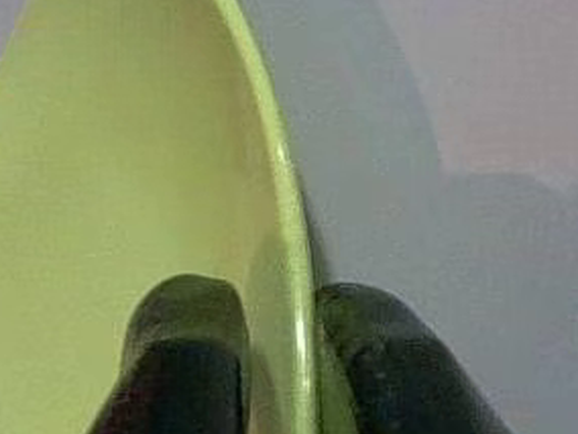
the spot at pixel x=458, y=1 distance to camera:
120 mm.
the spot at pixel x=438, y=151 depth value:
115 mm.
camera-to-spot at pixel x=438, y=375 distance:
74 mm.
